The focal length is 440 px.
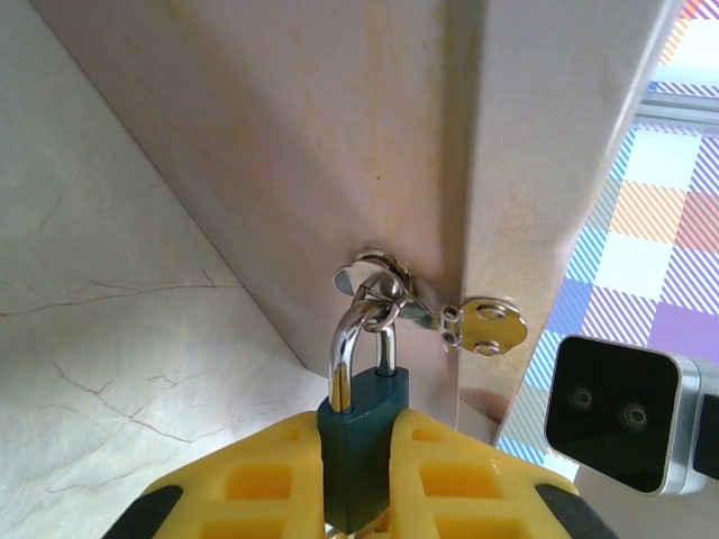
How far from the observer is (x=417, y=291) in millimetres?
93

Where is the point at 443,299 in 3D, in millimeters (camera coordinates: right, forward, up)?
(19, 91, -6)

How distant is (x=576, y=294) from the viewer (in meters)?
0.681

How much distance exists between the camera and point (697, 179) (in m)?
0.662

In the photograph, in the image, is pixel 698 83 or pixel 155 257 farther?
pixel 698 83

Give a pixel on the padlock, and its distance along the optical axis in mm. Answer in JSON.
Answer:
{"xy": [360, 425], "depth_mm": 80}

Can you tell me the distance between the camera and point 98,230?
0.293 feet

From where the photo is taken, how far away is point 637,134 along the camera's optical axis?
70.2 cm

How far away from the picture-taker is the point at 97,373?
3.87 inches

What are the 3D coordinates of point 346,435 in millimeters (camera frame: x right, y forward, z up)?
(-1, 79, -29)

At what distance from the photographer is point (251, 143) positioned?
76mm

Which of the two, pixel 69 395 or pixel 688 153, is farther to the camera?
pixel 688 153

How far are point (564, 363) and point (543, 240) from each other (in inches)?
4.24

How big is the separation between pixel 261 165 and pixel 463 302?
4.7cm

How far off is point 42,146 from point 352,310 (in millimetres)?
62

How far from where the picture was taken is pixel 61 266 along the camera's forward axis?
0.276 feet

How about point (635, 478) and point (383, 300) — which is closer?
point (383, 300)

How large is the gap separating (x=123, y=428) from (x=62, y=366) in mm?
28
